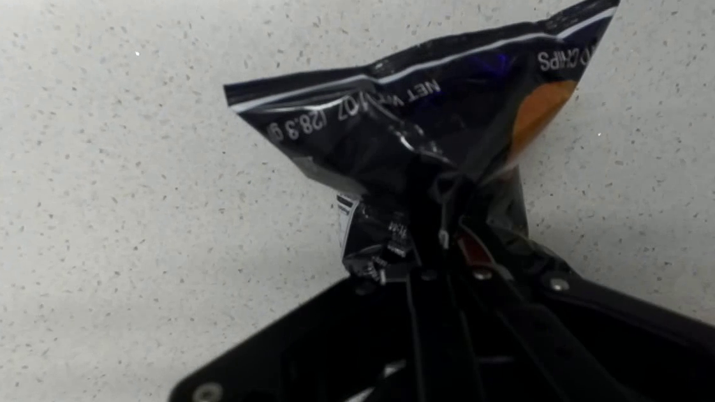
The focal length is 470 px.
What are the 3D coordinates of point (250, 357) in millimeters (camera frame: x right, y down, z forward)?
(-22, 32, 94)

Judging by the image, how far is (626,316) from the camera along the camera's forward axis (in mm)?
106

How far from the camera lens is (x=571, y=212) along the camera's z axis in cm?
28.1

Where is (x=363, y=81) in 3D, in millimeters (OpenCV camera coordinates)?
(1, -32, 126)

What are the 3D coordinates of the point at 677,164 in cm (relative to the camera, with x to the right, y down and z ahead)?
(18.6, -2.1, 27.7)

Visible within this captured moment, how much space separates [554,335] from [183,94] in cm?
23.0

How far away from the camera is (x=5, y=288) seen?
27.7 centimetres

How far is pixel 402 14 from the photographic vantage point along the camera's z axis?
0.253m

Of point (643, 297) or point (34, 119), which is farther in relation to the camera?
point (643, 297)

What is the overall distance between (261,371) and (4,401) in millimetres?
306

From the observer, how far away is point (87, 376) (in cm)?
29.2

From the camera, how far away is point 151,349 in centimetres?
28.9

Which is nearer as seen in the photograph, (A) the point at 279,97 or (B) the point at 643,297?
(A) the point at 279,97

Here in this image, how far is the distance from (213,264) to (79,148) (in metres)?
0.101

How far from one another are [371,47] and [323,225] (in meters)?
0.105

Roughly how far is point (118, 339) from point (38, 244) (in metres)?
0.075

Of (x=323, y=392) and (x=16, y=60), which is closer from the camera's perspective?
(x=323, y=392)

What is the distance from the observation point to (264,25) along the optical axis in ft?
0.825

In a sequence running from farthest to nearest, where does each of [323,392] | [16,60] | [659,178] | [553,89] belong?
[659,178] > [16,60] > [553,89] > [323,392]

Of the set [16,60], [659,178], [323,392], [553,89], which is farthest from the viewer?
[659,178]

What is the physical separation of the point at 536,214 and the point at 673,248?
88 mm

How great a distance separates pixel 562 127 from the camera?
270 mm

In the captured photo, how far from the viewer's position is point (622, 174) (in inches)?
10.91
